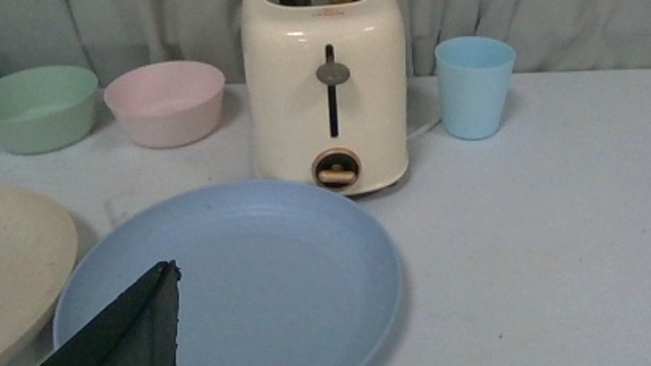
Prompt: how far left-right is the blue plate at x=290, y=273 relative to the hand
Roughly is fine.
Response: left 6cm

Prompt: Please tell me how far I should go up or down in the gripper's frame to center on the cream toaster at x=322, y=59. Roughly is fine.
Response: down 12cm

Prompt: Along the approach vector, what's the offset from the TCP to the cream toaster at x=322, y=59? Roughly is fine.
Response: 35cm

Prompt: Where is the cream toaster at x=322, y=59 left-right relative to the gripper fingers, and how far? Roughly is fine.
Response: left 4cm

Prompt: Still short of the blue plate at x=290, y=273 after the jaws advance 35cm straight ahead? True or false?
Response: false

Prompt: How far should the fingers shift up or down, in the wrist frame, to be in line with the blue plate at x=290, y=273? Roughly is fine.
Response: down 26cm

